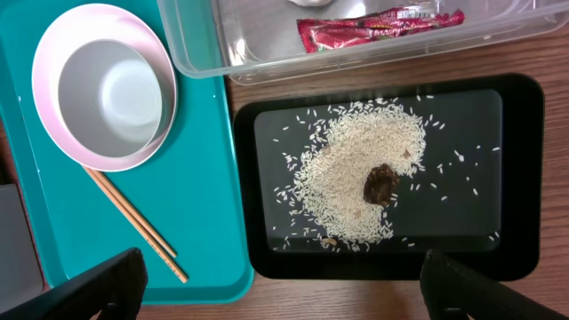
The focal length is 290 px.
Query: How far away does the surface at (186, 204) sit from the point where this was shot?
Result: 35.4 centimetres
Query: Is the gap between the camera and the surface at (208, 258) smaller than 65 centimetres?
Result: Yes
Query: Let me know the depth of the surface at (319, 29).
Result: 27.2 centimetres
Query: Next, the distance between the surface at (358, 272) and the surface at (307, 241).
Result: 6.5 centimetres
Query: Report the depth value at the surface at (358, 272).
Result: 30.0 centimetres
